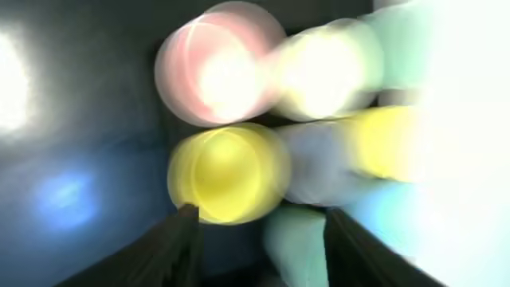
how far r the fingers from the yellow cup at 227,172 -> Approximately 11.3 centimeters.
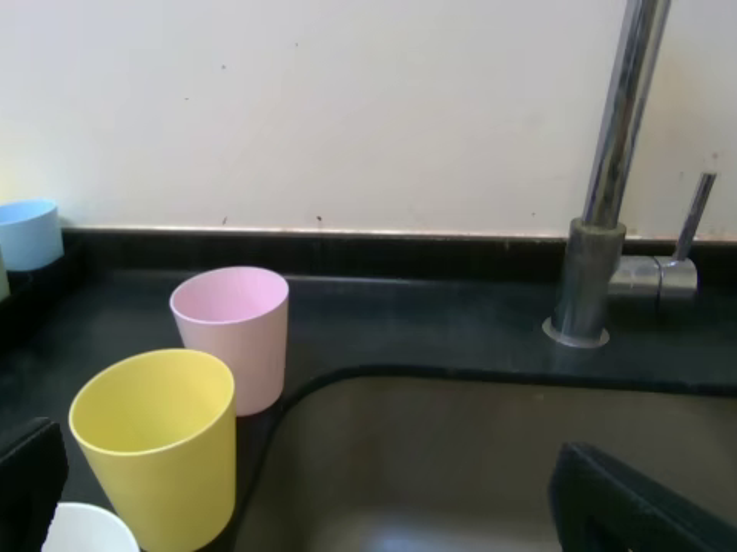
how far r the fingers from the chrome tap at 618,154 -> Approximately 35.2 centimeters.
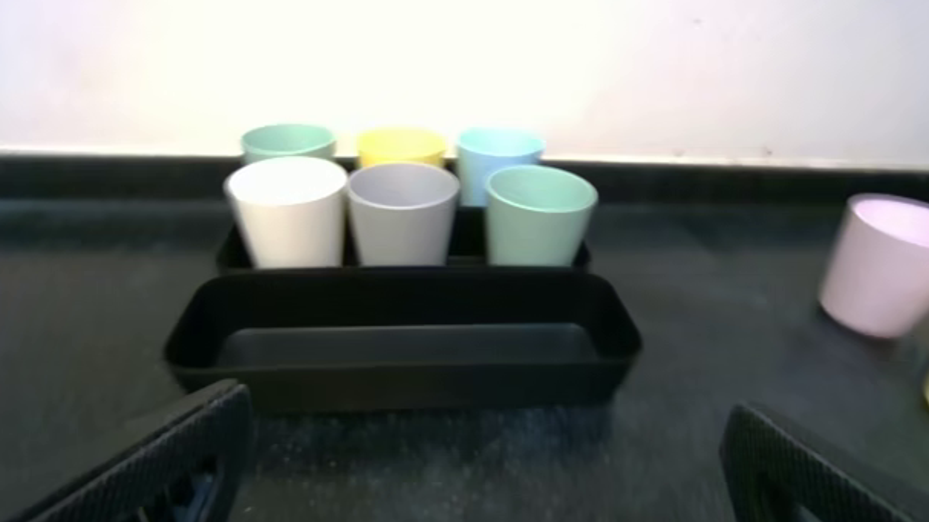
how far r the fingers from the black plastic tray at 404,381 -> Approximately 17.2 centimeters.
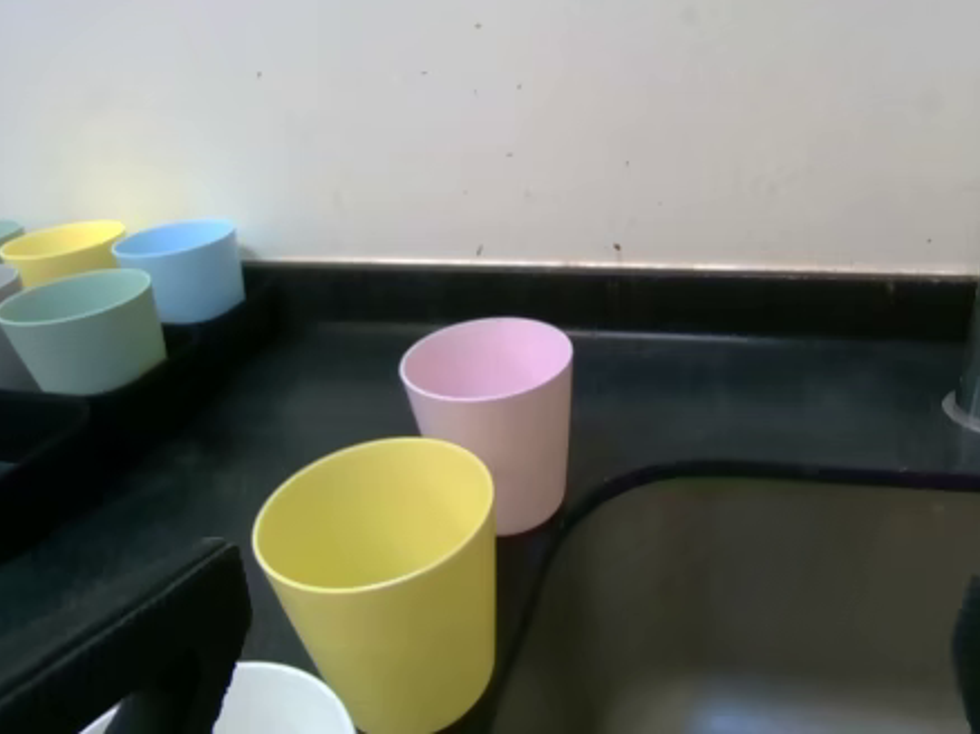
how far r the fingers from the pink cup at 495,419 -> Approximately 21.9 centimeters.
